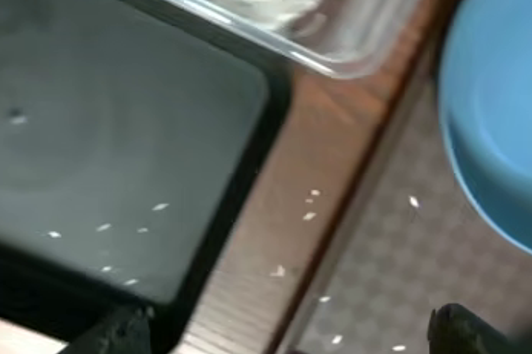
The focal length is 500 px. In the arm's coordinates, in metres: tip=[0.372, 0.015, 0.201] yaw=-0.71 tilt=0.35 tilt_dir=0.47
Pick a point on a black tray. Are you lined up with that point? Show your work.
Black tray: at (34, 134)
Where the gripper would land: (234, 166)
Gap right in the image ~ -0.114 m
Gap up in the image ~ 0.019 m
Image right, in the arm's axes = (cos(yaw), sin(yaw)) = (cos(-0.71), sin(-0.71)) = (0.758, -0.652)
Image up, in the arm's axes = (-sin(yaw), cos(yaw)) = (0.652, 0.758)
Move = gap right * image right + gap up * image up = -0.114 * (0.758, -0.652) + 0.019 * (0.652, 0.758) = (-0.074, 0.089) m
New position = tip + move = (0.372, 0.015) + (-0.074, 0.089) = (0.298, 0.104) m
Length of the move = sqrt((-0.074)**2 + 0.089**2) = 0.116 m
Lined up (within 0.02 m)? 0.116 >= 0.02, so no
